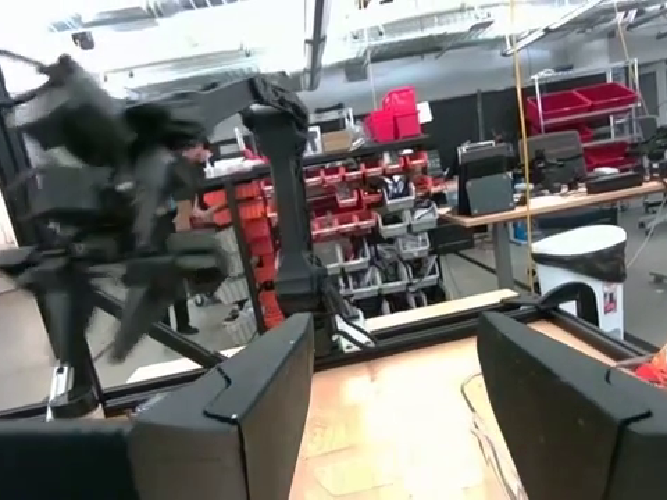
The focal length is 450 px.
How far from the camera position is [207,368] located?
71.7cm

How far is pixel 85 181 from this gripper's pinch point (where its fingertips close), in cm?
32.4

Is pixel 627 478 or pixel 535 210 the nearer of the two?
pixel 627 478

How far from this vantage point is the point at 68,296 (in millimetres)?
367

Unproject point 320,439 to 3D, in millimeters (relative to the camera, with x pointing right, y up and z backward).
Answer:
(-15, -222, -526)

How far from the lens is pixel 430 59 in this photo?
488.3 cm

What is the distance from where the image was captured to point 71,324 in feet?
1.180

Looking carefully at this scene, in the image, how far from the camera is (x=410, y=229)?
7.583ft

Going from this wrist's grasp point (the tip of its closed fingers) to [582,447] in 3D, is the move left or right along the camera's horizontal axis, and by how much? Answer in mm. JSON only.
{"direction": "right", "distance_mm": 22}

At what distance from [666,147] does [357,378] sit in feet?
9.029

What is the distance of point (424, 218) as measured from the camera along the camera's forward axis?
7.500 feet

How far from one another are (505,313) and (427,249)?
1614 mm

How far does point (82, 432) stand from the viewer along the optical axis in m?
0.035

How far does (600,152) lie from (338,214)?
2197 millimetres

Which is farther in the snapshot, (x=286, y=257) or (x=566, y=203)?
(x=566, y=203)

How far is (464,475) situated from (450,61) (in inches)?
202.55

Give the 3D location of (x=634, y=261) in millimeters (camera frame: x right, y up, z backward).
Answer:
(2245, -87, -3244)

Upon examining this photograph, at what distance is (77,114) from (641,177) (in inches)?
110.34

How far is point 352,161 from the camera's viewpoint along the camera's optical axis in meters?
2.374

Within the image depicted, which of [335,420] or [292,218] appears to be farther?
[292,218]

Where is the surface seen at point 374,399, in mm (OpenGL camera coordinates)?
(55, -198, -593)

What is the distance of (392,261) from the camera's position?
2.409m

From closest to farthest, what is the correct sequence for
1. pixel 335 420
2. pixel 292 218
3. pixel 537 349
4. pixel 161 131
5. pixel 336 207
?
pixel 537 349, pixel 161 131, pixel 335 420, pixel 292 218, pixel 336 207

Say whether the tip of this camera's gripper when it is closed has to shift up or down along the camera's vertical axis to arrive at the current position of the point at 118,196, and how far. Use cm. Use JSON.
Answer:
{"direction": "up", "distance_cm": 6.0}

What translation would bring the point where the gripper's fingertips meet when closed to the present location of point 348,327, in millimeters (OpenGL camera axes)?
(11, -112, -660)

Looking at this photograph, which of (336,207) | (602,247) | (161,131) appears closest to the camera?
(161,131)

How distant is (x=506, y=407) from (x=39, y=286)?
39.1 cm
